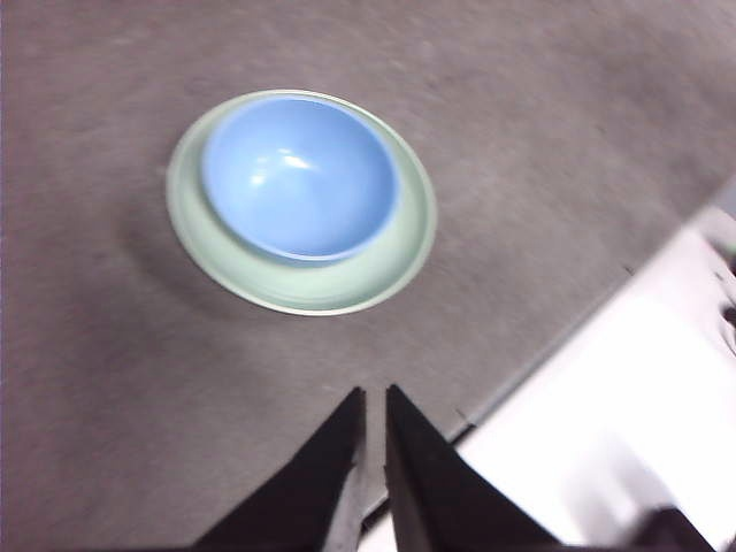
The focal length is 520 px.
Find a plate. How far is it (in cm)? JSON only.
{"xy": [344, 284], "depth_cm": 39.9}
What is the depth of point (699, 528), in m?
0.391
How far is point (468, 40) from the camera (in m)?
0.552
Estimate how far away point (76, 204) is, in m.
0.381
